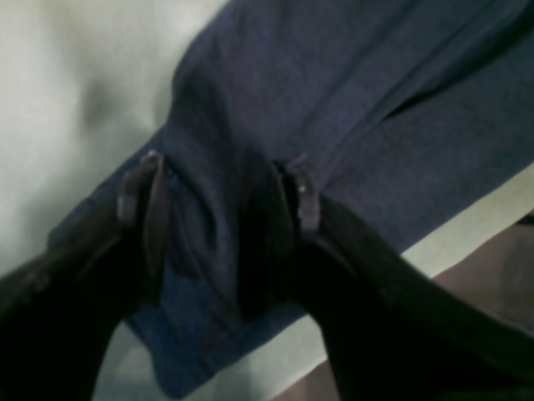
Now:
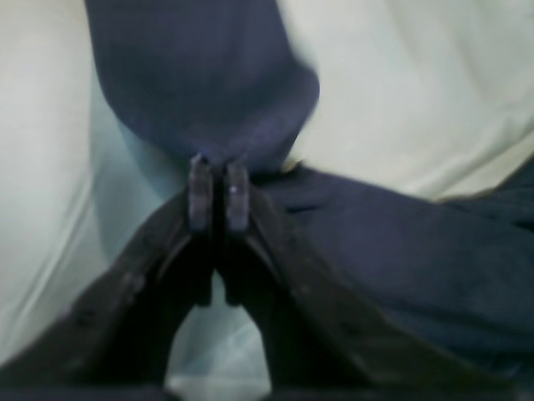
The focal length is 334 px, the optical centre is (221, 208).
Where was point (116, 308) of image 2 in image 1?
on the gripper
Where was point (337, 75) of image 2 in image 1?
out of view
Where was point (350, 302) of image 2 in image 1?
on the gripper
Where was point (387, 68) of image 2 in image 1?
out of view
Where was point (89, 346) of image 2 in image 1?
on the gripper
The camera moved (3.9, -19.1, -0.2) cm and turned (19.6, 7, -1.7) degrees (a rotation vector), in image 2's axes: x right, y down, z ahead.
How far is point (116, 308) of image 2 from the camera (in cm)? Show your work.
In image 1: it moves with the camera, so can't triangulate
Depth ≈ 6.5 cm
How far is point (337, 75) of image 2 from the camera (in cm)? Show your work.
In image 1: out of view, so can't triangulate
Depth ≈ 19.7 cm
